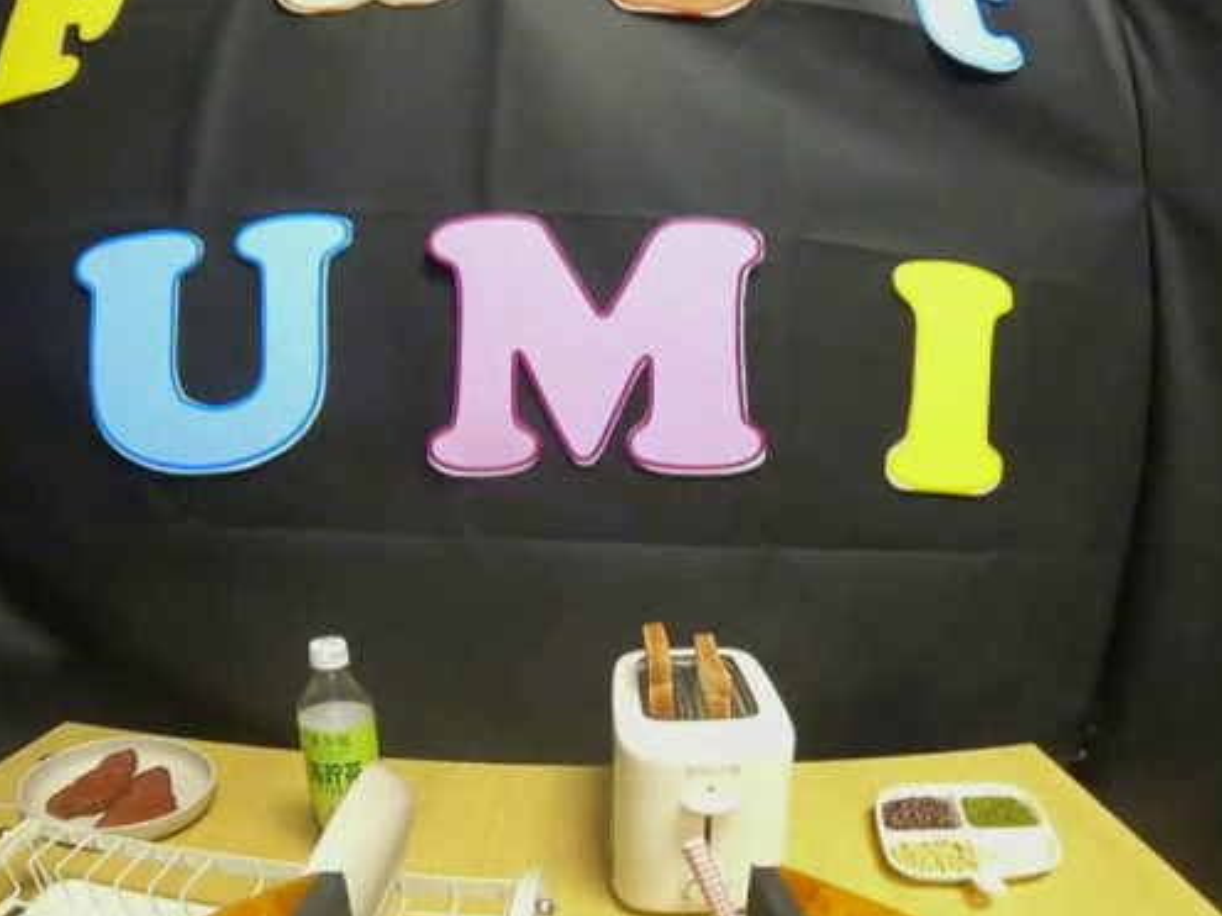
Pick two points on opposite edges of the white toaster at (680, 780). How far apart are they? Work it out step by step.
Physical span: about 11.7 cm
Endpoints: (613, 780), (788, 780)
Span in the image = 788 - 613 = 175 px
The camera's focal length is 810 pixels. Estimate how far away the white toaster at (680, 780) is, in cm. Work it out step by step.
Distance from the camera = focal length * physical span / span in the image = 810 * 11.7 / 175 = 54.2 cm
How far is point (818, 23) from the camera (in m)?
0.72
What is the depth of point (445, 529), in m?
0.82
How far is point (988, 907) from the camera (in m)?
0.50
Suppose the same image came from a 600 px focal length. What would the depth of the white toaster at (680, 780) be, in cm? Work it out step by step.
Distance from the camera = focal length * physical span / span in the image = 600 * 11.7 / 175 = 40.1 cm
